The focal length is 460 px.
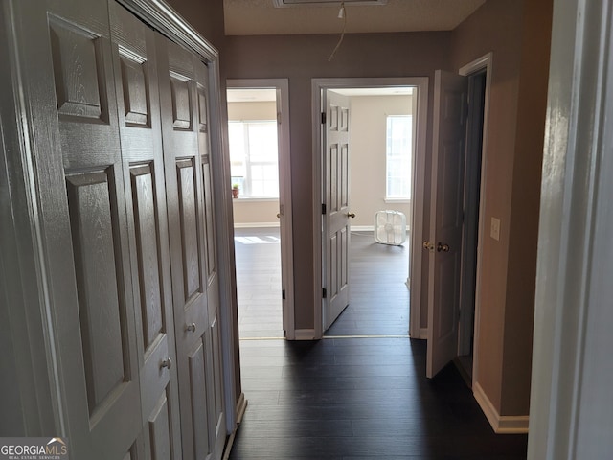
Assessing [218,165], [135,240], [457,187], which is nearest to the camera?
[135,240]

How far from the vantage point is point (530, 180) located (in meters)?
2.32

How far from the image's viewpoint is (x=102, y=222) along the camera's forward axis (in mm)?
1033

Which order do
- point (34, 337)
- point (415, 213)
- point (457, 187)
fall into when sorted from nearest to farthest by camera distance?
point (34, 337) < point (457, 187) < point (415, 213)

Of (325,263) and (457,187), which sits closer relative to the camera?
(457,187)

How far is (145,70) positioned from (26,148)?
702 mm

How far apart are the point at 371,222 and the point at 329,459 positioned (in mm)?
6395

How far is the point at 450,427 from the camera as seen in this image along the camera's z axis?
2.60 meters

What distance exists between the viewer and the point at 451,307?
3.30 meters

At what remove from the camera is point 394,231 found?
741 centimetres

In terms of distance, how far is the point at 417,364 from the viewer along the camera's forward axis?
3.35 m

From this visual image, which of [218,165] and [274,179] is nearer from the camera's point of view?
[218,165]

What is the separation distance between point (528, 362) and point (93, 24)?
257 centimetres

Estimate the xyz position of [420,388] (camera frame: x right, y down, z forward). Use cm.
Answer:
(75, 105, 302)

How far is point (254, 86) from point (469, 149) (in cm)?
162

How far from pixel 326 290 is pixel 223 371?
1.61 metres

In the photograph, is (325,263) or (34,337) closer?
(34,337)

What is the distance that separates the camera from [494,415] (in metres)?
2.62

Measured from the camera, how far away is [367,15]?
2.91 meters

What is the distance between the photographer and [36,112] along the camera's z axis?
75 centimetres

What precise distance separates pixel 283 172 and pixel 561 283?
301cm

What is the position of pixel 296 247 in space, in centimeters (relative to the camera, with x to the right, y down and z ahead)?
(-8, 14, 370)

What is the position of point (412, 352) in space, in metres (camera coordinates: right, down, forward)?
(0.82, 0.95, 3.54)
